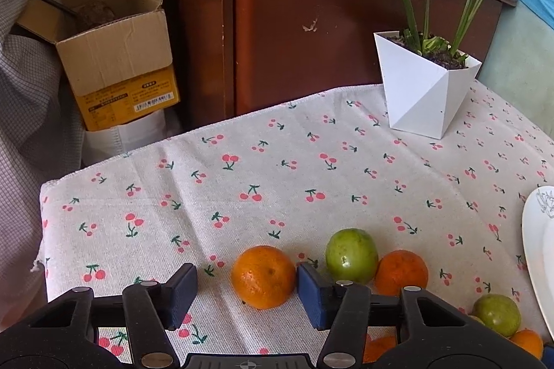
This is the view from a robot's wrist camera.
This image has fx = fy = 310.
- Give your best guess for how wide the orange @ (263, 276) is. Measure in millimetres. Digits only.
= 33
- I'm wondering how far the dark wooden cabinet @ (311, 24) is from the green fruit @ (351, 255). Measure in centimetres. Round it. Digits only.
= 19
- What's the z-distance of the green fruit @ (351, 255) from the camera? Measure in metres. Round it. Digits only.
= 0.15
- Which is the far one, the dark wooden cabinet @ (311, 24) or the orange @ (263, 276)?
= dark wooden cabinet
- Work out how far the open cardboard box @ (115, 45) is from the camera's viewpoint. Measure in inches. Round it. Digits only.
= 11
